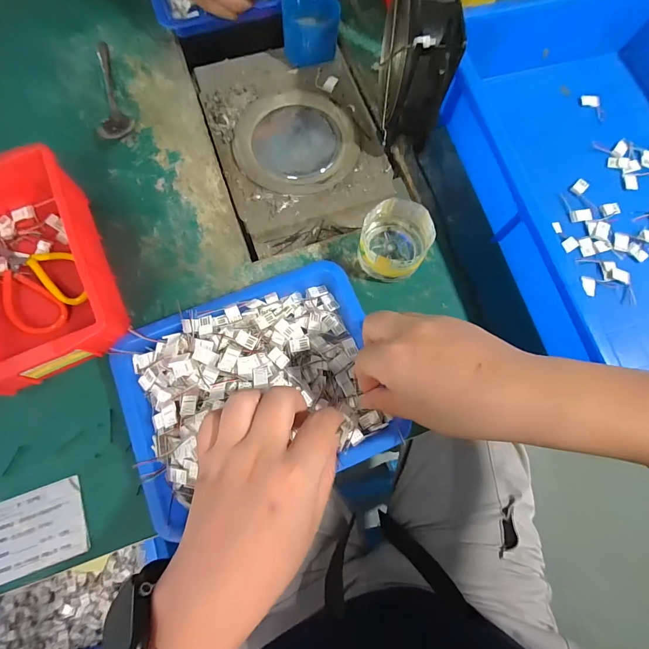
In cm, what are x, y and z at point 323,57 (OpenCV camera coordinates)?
(-0.1, -30.8, 40.0)

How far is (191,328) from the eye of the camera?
0.298m

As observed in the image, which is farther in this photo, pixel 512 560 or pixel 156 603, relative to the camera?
pixel 512 560

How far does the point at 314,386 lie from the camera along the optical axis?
30.0 centimetres

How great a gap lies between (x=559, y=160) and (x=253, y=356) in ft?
1.255

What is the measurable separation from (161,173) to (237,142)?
0.087 m

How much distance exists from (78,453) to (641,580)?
921 mm

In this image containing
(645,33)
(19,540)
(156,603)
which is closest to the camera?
(156,603)

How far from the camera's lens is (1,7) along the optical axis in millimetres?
397

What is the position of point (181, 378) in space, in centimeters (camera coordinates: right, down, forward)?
(-11.7, 4.4, 28.3)

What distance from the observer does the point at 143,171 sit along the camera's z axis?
0.365 m

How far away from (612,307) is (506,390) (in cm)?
22.8

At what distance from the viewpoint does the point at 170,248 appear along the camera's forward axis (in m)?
0.347

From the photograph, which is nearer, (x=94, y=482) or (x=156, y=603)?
(x=156, y=603)

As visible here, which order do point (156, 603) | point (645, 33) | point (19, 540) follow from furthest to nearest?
point (645, 33), point (19, 540), point (156, 603)

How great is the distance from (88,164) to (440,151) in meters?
0.373

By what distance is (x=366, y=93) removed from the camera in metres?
0.396

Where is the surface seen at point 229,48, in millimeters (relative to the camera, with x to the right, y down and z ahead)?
(-168, -487, 613)

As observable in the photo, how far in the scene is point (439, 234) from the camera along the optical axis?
360mm

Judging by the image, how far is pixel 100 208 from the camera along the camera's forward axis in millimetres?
349

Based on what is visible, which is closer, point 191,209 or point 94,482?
point 94,482

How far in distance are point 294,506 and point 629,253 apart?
0.394 m

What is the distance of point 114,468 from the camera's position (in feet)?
0.966
